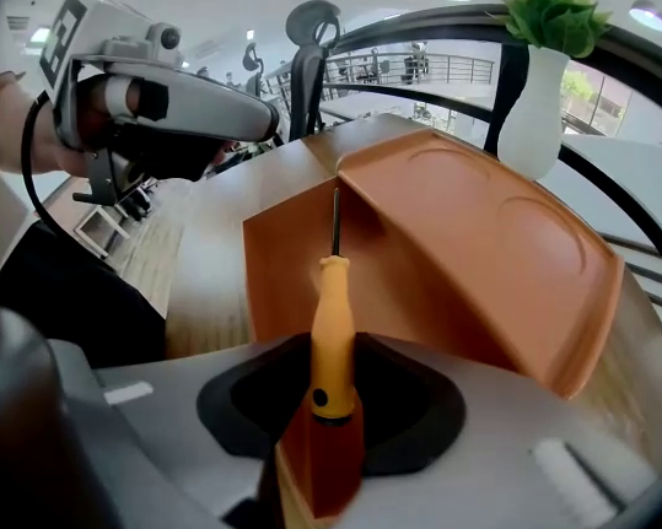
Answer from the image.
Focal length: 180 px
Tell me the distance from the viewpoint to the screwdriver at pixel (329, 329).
99 millimeters.

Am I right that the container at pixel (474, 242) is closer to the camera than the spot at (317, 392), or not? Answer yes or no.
No.

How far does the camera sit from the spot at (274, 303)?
183 millimeters.

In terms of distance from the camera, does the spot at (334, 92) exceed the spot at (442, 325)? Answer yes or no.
Yes.

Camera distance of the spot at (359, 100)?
3516 millimeters.

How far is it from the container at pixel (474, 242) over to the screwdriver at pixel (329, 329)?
113 millimeters.

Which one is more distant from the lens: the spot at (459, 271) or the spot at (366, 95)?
The spot at (366, 95).

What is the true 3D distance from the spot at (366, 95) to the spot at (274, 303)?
5550 millimeters.

